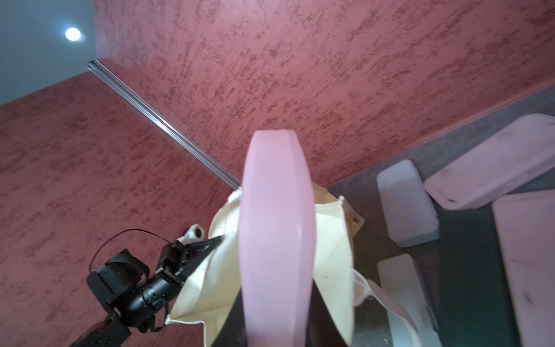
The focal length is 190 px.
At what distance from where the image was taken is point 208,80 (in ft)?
2.093

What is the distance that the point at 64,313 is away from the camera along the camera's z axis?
1.667 ft

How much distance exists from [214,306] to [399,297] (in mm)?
325

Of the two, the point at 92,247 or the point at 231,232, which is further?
the point at 92,247

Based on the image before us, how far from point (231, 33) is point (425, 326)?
0.683 meters

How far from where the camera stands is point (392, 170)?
0.503m

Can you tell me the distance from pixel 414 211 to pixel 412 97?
0.269 metres

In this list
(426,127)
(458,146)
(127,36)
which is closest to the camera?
(458,146)

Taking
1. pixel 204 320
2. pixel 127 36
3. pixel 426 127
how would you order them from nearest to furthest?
1. pixel 204 320
2. pixel 426 127
3. pixel 127 36

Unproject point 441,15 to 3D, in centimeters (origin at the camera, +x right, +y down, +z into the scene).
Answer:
(32.7, -28.1, 37.8)

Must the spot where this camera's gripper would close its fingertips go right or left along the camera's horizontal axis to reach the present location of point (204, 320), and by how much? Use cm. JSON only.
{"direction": "left", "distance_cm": 11.9}

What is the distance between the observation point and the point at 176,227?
2.440 feet

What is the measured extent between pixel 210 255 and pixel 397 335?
325 millimetres

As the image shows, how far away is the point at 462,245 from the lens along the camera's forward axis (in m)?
0.303

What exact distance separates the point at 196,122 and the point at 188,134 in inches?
3.87

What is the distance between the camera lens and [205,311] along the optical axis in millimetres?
348

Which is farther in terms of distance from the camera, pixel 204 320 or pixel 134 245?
pixel 134 245

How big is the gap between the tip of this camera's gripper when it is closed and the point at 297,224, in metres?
0.054

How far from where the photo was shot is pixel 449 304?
274 mm

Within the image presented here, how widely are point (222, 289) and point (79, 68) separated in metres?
0.896

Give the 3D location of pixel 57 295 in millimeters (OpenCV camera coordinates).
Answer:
(-572, 309, 513)

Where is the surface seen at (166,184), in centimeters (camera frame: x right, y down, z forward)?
(-43.1, 5.5, 78.0)

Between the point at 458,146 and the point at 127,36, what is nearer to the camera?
the point at 458,146

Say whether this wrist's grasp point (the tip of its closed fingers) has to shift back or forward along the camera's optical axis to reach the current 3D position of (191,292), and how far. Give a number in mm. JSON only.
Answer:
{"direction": "forward", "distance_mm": 243}

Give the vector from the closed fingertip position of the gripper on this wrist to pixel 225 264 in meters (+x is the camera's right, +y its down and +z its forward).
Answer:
(-0.093, 0.116, 0.272)

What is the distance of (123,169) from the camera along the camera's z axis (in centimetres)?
70.8

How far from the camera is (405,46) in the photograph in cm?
42.5
